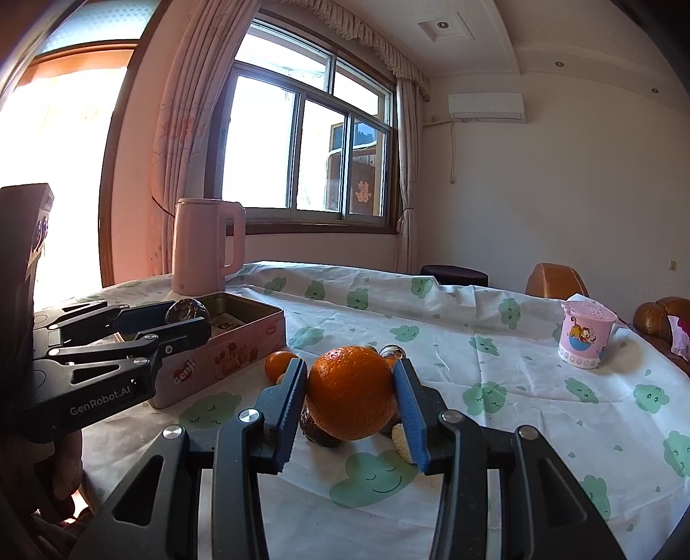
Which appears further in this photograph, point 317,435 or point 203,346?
point 203,346

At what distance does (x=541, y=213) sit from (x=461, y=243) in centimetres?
88.1

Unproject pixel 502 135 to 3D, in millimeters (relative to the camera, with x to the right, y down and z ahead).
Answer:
(1488, -1564, 1879)

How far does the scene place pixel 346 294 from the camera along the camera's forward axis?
1.692 feet

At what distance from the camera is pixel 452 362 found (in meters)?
0.309

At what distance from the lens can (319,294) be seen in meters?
0.534

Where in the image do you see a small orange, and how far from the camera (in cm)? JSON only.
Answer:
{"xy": [278, 364], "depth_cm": 24.8}

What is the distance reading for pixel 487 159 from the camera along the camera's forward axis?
204.7 cm

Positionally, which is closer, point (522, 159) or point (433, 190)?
point (522, 159)

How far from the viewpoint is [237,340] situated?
265 millimetres

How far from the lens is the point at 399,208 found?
95.57 inches

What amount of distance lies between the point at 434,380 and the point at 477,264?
7.879 feet

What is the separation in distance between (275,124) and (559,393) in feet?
6.029

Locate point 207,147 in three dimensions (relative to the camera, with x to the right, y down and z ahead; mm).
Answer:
(-707, -755, 1038)

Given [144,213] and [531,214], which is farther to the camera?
[531,214]

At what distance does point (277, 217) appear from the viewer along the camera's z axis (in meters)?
1.560

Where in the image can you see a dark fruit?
[315,427]

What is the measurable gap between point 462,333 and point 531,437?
0.371 m

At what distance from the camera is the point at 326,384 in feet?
0.366
